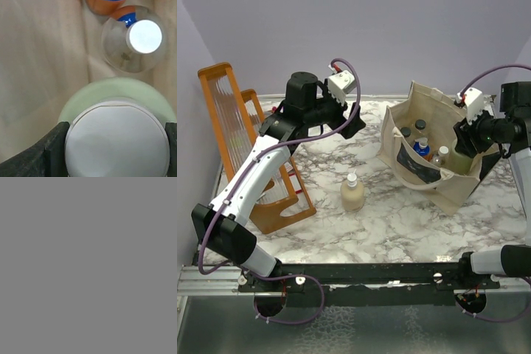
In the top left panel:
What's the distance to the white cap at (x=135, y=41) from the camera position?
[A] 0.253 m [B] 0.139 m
A
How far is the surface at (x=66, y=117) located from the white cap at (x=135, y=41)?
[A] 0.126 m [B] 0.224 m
A
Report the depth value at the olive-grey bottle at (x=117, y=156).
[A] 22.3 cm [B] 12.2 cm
B
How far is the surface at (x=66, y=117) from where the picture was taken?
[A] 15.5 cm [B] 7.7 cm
A
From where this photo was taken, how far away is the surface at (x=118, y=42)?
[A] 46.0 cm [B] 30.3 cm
B
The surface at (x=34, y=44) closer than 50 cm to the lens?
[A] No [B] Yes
B
